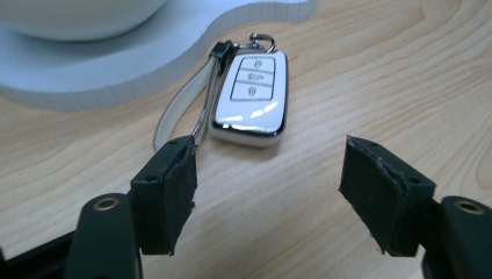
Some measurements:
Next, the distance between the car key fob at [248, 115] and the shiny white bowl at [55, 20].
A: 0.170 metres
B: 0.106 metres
B
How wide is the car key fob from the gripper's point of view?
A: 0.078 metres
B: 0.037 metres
B
